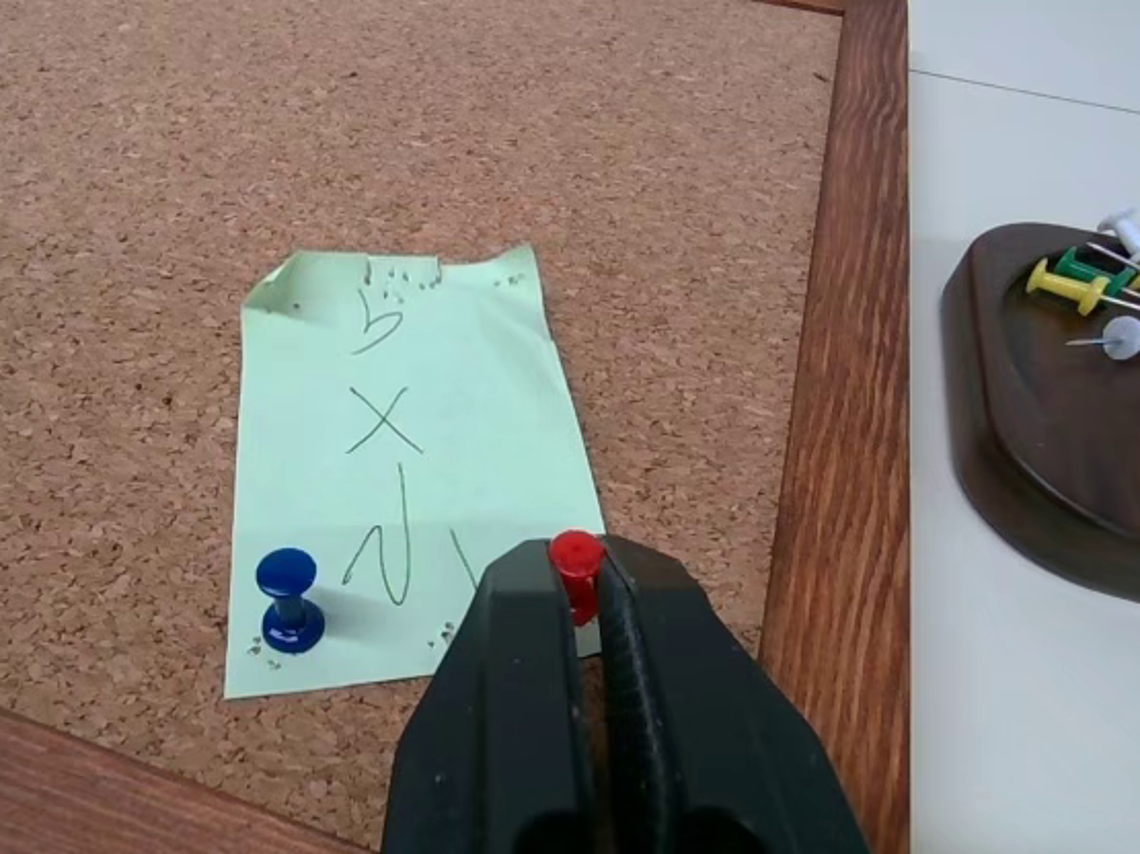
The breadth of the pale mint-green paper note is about 5.1 centimetres.
